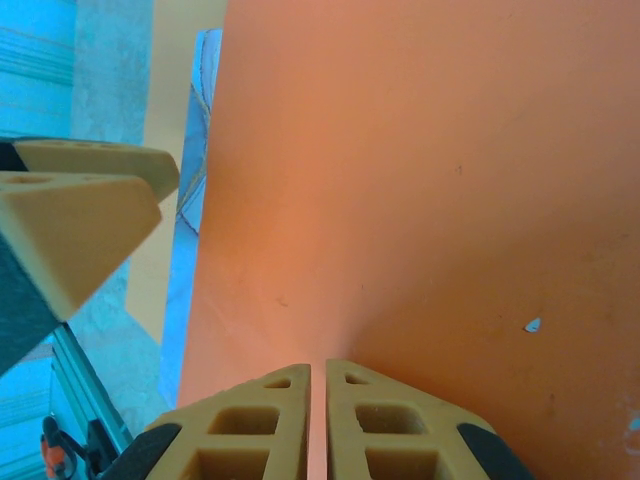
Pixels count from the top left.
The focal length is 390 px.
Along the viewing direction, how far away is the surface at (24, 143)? It's roughly 6.3 inches from the lens.
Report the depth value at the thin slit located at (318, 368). Estimated at 4.0 inches.
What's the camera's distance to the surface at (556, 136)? Depth: 2.4 inches.
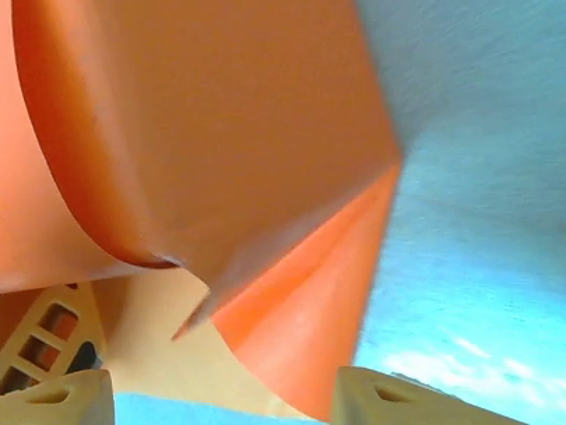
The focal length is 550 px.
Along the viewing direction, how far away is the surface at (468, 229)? It's roughly 4.6 inches from the lens.
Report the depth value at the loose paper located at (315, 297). Estimated at 5.5 inches.
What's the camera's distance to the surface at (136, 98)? Depth: 2.9 inches.
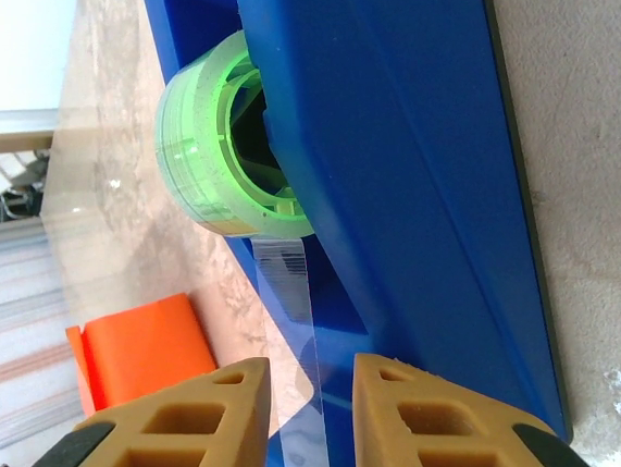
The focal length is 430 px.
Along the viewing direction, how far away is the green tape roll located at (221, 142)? It's roughly 3.0 inches from the lens.
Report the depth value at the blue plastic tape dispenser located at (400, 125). Estimated at 3.2 inches.
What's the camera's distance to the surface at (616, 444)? Depth: 4.3 inches.
